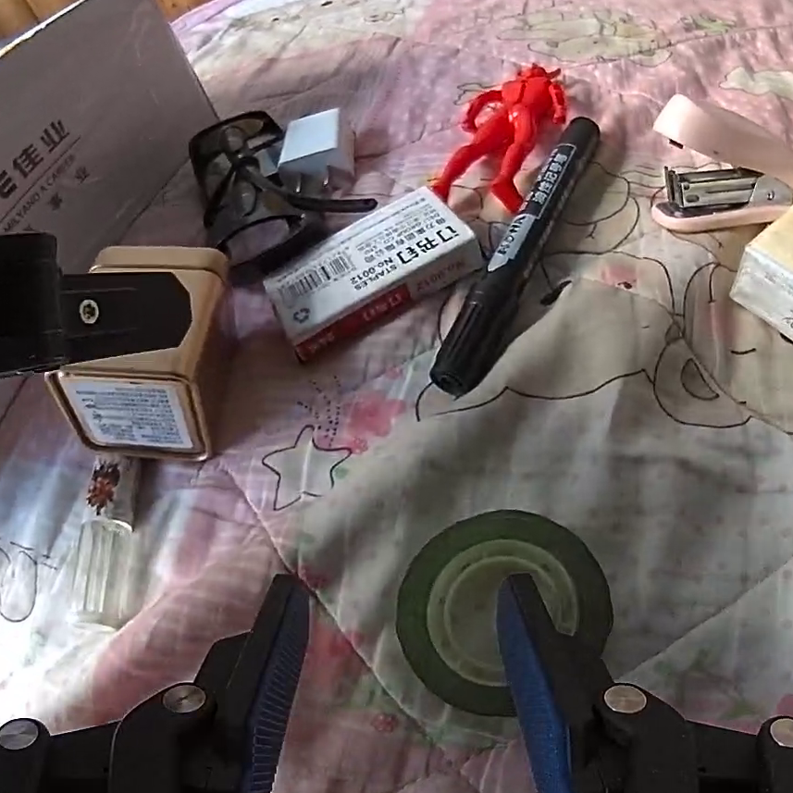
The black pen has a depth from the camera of 16 cm.
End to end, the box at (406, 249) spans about 7 cm.
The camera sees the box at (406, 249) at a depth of 18 cm.
